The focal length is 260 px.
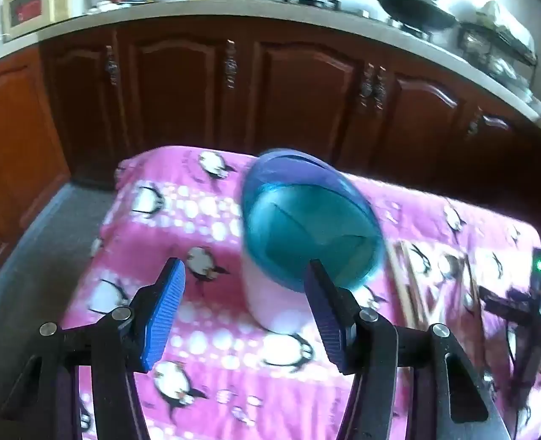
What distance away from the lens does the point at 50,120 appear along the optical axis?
719mm

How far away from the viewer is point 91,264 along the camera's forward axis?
0.26 m

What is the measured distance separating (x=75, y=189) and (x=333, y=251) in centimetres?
127.5

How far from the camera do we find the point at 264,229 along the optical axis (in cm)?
21.6

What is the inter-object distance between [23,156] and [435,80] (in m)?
1.45

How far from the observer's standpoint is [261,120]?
0.75 metres

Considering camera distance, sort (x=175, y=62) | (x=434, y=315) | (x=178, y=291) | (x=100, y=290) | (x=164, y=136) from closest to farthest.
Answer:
(x=178, y=291), (x=100, y=290), (x=434, y=315), (x=175, y=62), (x=164, y=136)

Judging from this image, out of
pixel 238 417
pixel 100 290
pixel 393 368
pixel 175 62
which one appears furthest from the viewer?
pixel 175 62

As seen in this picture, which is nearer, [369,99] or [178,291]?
[178,291]

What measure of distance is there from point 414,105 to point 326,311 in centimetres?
80.7

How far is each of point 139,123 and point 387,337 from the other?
929 millimetres

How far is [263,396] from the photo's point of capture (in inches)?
7.70

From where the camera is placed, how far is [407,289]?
29.4 centimetres

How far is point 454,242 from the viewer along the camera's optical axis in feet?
1.12

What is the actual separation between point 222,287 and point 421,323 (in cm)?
23.7

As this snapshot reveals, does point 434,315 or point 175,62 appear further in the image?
point 175,62

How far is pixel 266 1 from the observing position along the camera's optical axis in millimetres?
489

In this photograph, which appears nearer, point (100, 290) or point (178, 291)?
point (178, 291)

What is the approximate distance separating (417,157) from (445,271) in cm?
60.4

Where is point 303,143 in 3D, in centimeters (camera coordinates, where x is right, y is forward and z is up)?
(10.8, 80.0, 24.1)

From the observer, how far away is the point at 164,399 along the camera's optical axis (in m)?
0.17

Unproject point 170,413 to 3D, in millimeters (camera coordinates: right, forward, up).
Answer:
(-79, 167, -170)

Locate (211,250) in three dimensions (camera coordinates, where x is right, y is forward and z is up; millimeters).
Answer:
(-67, 294, -35)
